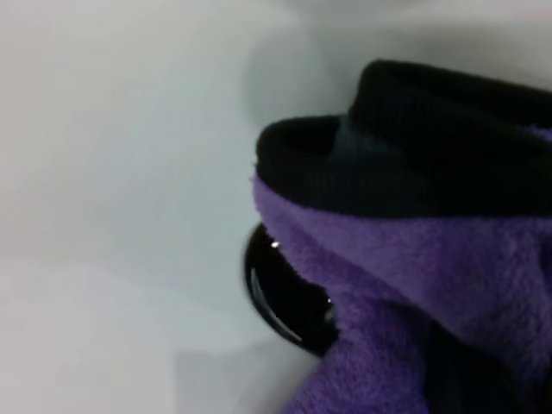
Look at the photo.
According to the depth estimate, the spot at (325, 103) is 13.6 cm from the camera.
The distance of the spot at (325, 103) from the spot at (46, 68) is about 7.4 cm.
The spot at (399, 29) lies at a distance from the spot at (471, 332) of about 7.8 cm.
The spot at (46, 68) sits 14.0 cm from the camera.
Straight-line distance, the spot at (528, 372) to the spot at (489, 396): 0.8 cm.
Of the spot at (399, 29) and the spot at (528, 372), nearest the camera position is the spot at (528, 372).
